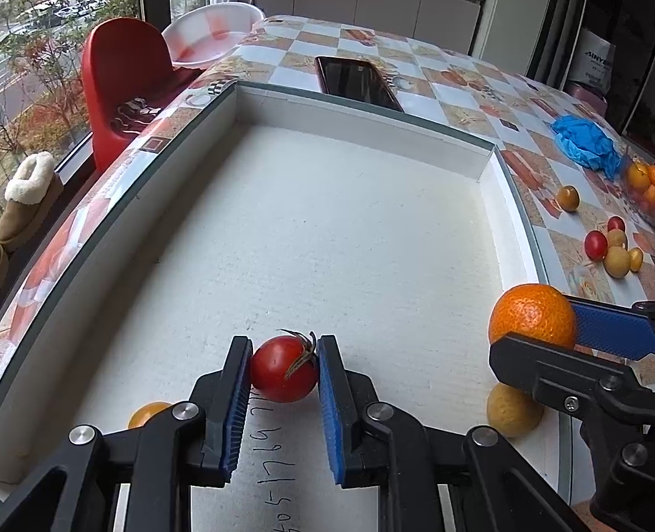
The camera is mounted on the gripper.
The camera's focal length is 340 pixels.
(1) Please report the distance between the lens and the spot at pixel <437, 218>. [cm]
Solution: 21.3 centimetres
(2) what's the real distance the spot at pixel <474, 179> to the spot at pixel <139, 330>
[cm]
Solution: 25.4 centimetres
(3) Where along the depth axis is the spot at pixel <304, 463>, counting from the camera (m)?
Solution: 0.112 metres
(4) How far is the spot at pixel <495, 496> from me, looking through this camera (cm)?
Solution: 5.2 centimetres
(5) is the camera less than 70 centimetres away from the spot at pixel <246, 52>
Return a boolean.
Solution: true
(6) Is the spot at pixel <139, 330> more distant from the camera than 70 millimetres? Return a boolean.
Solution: true
